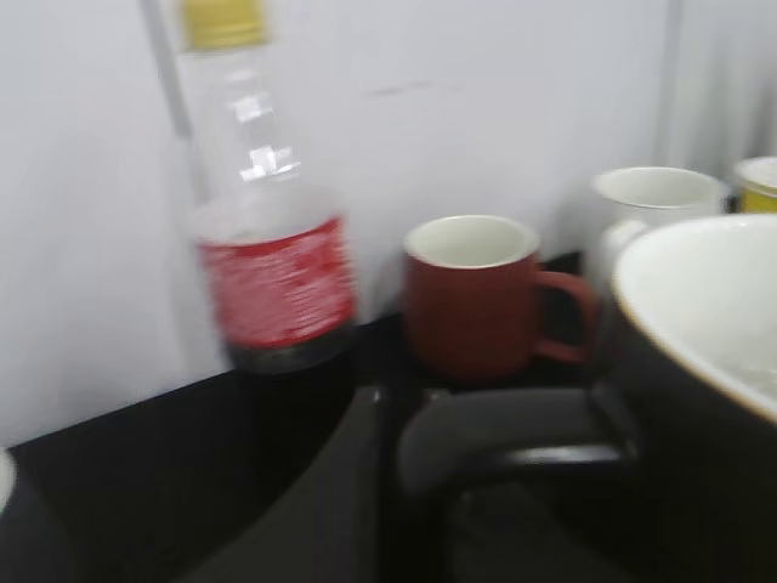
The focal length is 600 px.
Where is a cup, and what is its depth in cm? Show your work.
Location: (476, 278)
Edge pixels: (404, 307), (583, 281)
Span in the image = sqrt((583 - 404)^2 + (307 - 281)^2) = 181 px
Actual span: about 11.2 cm
Distance = focal length * actual span / span in the image = 600 * 11.2 / 181 = 37.1 cm
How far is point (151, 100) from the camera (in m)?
0.33
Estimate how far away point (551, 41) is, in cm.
44.7
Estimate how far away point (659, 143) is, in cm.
54.5
